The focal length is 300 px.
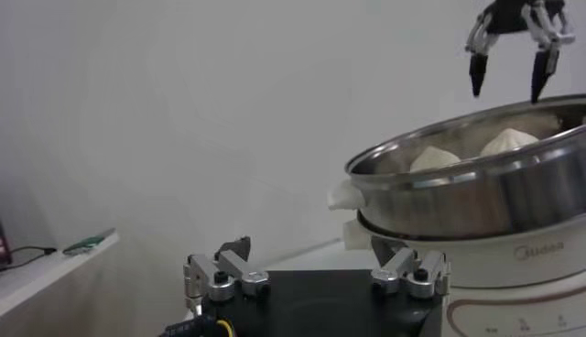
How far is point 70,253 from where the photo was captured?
21.05 inches

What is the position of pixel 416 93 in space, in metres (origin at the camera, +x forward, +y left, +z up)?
(0.685, -0.280, 0.181)

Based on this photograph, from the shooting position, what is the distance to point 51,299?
0.757 m

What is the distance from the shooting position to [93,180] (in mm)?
714

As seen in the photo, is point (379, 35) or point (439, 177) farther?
point (379, 35)

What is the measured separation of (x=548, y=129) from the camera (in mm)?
412

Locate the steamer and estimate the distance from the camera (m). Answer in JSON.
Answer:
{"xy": [513, 252], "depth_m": 0.268}

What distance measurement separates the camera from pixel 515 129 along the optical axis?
17.56 inches

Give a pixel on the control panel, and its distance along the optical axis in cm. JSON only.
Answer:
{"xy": [513, 320], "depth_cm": 27.9}

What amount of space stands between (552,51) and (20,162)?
39.44 inches

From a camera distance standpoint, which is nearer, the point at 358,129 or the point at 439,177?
the point at 439,177

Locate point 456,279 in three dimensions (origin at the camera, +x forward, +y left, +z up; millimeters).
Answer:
(298, -162, -105)

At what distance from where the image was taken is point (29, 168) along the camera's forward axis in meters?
0.707

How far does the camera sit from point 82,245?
0.547 m

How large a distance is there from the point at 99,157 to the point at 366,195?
0.647 meters

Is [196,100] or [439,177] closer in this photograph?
[439,177]

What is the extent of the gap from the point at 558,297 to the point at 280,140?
54.4cm

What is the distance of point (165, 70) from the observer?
674mm

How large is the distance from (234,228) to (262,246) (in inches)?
3.21
